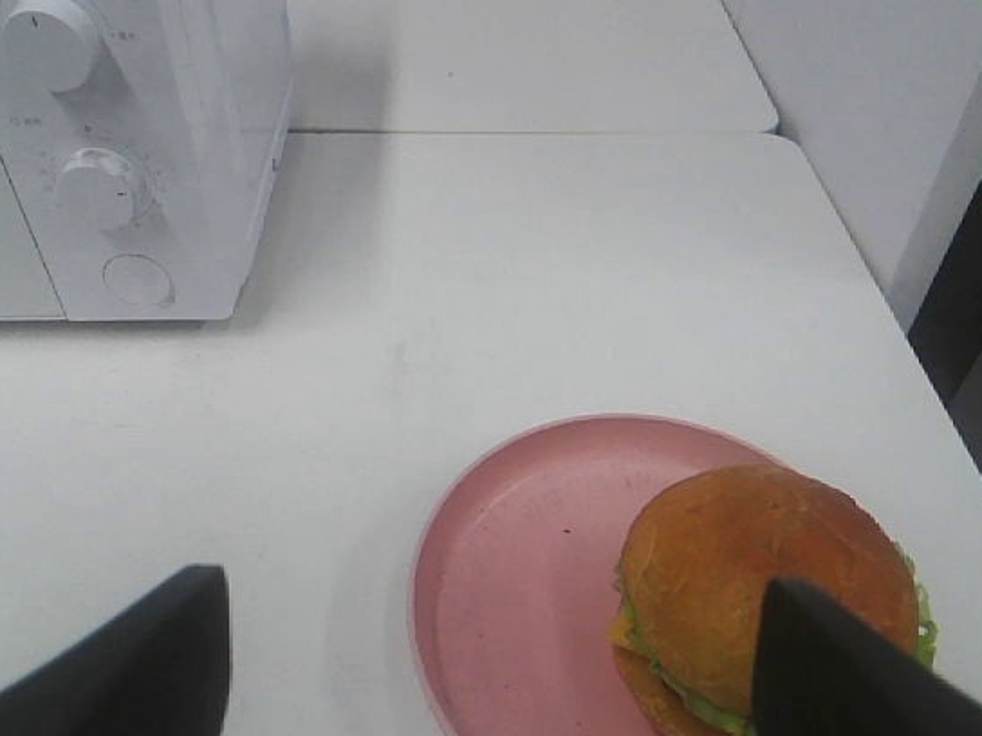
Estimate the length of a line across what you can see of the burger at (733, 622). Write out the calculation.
Real span ≈ 11.4 cm
Edges: (632, 695), (874, 521)
Apparent span = √((874 - 632)² + (695 - 521)²) = 298 px
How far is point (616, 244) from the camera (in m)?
0.61
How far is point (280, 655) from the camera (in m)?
0.39
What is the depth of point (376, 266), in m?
0.58
